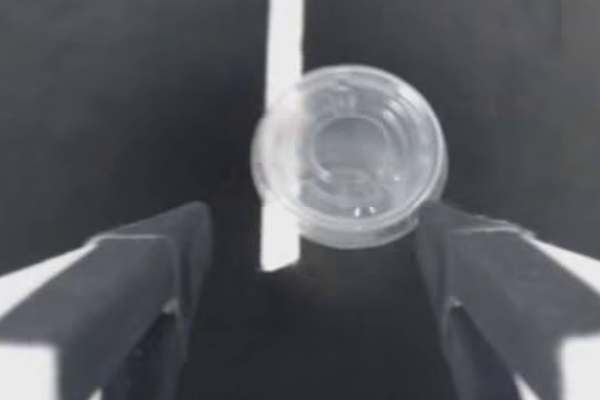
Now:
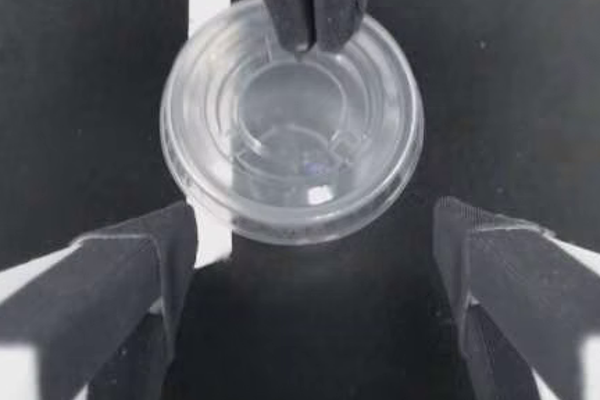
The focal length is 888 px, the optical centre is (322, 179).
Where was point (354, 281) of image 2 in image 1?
[394, 286]
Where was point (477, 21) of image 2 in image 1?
[489, 92]
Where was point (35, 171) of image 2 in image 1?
[150, 198]
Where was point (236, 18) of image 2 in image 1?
[307, 85]
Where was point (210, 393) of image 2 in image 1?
[282, 368]
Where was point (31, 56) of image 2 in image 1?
[147, 111]
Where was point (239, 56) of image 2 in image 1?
[312, 111]
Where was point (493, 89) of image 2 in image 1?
[501, 143]
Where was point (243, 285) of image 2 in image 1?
[308, 287]
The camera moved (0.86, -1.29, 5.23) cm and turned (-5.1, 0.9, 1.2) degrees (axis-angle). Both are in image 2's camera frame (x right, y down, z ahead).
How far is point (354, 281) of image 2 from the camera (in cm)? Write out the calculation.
In image 1: (394, 286)
Lens distortion: small
With the camera's turn undone = (394, 286) rotated by (5.1, -0.9, -1.2) degrees = (381, 205)
Disparity in y = 205 − 281 = -76 px
Pixels from centre = 205 − 179 = 26 px
Depth = (focal length × move down − pixels from centre × move ahead) ÷ disparity = (888 × (-1.29) − 26 × 5.23) ÷ (-76) = (-1145.52 − 135.98) ÷ (-76) = -1281.5 ÷ (-76) = 16.9 cm
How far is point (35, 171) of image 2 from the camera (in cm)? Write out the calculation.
In image 1: (150, 198)
Lens distortion: small
With the camera's turn undone = (150, 198) rotated by (5.1, -0.9, -1.2) degrees = (135, 123)
Disparity in x = 135 − 35 = 100 px
Pixels from centre = 135 − 322 = -187 px
Depth = (focal length × move right − pixels from centre × move ahead) ÷ disparity = (888 × 0.86 − (-187) × 5.23) ÷ 100 = (763.68 − (-978.01)) ÷ 100 = 1741.69 ÷ 100 = 17.4 cm
